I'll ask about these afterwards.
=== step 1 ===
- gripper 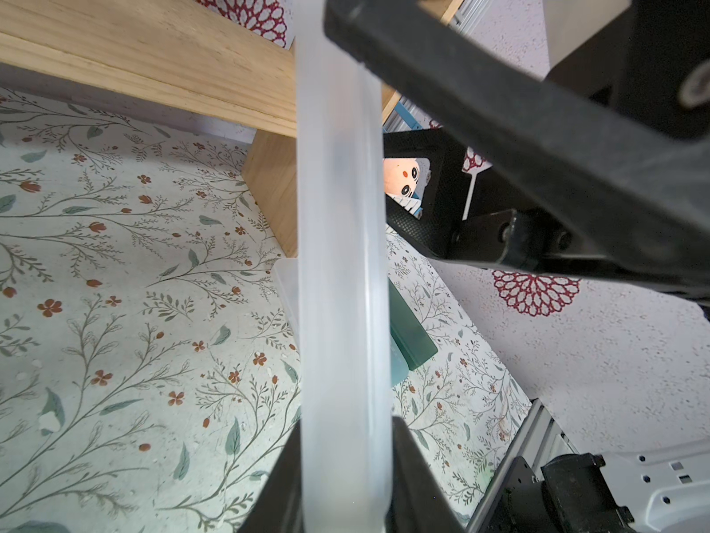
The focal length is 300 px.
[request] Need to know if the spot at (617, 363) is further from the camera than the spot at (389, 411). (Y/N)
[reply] Y.
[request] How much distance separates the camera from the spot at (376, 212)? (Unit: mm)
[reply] 65 mm.
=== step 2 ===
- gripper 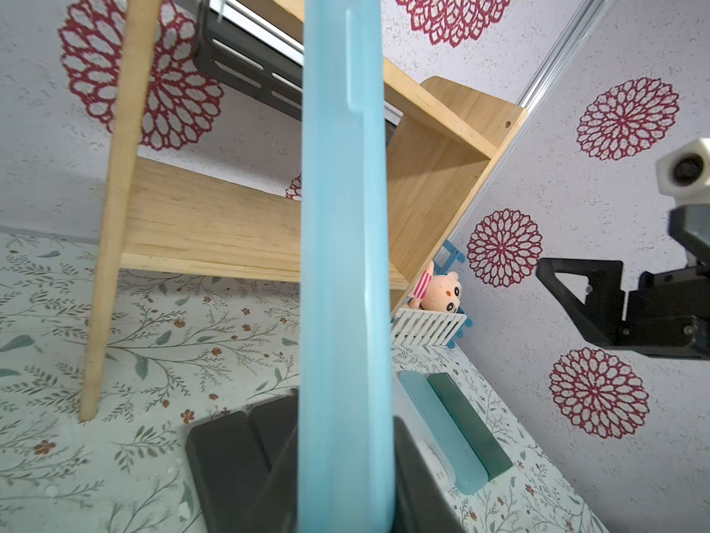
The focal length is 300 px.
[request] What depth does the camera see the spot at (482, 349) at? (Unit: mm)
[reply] 863 mm.
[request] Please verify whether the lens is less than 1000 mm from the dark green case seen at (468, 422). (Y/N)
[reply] Y.
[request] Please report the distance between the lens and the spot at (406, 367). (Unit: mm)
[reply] 646 mm.
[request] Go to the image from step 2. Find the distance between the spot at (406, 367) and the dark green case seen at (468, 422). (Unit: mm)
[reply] 152 mm.
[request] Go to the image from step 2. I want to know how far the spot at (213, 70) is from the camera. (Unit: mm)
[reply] 421 mm.
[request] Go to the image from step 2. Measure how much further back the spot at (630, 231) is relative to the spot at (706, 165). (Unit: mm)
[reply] 426 mm.
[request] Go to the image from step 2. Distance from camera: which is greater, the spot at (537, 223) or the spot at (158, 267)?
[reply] The spot at (537, 223).
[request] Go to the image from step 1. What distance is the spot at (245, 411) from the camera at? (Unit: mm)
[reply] 311 mm.
